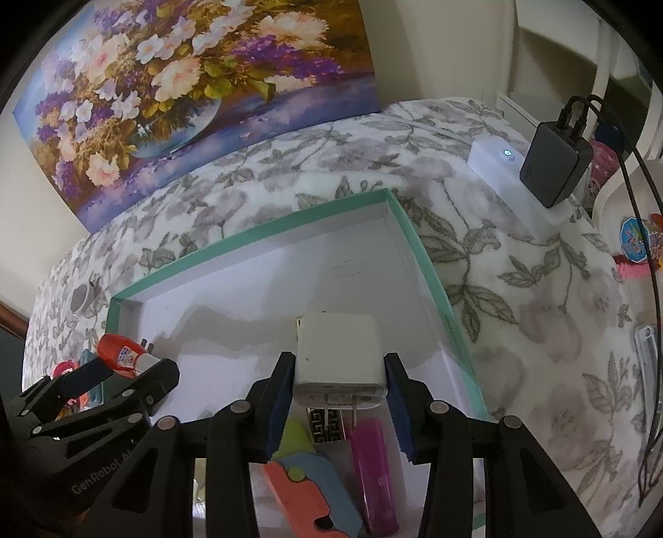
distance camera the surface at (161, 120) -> 22.8 cm
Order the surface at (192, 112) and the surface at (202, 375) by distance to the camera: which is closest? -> the surface at (202, 375)
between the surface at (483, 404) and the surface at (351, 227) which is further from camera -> the surface at (351, 227)
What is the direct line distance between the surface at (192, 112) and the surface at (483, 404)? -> 41.9 cm
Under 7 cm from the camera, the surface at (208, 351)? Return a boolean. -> false
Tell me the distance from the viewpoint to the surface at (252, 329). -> 17.9 cm
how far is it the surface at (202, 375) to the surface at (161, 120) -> 33.5 cm
